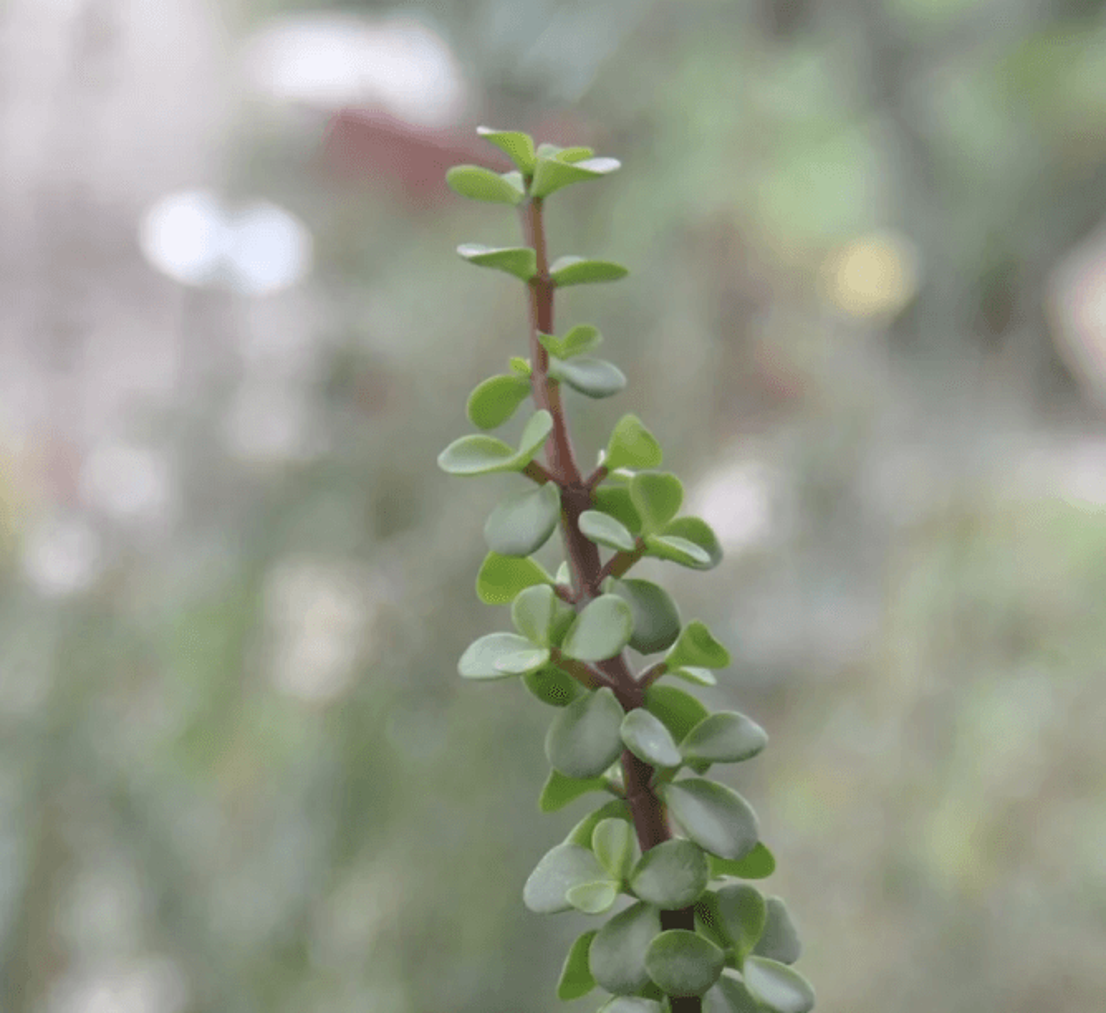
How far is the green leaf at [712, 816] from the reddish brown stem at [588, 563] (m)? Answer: Around 0.041 m, point to point.
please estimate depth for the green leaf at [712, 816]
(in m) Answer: 0.233 m.
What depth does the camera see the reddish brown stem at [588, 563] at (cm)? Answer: Around 24.8 cm.
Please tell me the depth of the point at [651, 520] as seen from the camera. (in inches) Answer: Roughly 9.6 in from the viewpoint.
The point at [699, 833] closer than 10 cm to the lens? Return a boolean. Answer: false
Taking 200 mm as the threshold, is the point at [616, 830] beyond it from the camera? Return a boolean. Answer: true
